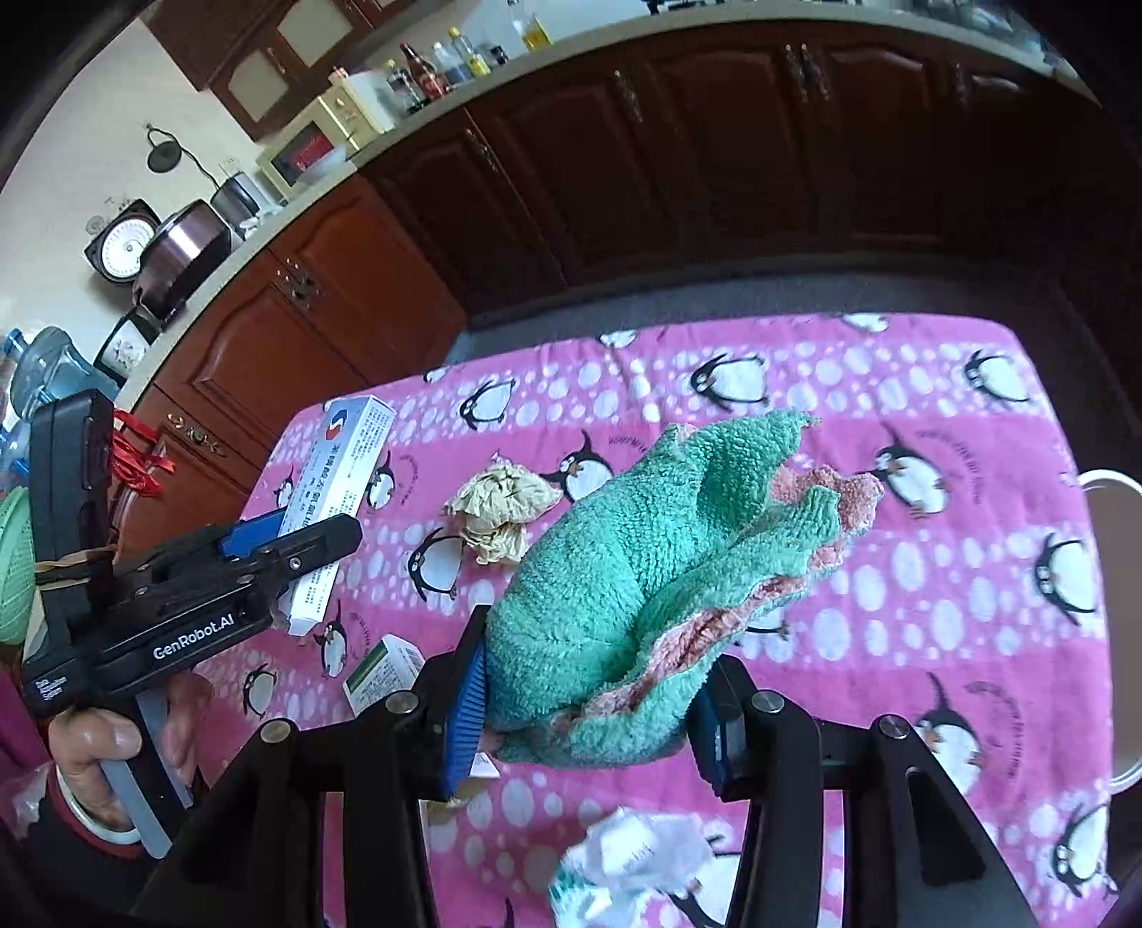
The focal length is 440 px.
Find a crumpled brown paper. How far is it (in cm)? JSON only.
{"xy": [500, 507], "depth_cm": 24.2}
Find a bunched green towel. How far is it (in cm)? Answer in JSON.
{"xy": [629, 572], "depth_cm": 10.0}
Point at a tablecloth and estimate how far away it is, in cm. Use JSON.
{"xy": [928, 572], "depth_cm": 15.8}
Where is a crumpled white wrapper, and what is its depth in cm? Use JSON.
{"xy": [629, 864], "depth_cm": 13.1}
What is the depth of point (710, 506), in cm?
10.6
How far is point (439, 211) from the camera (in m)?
1.026
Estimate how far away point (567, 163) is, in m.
0.862
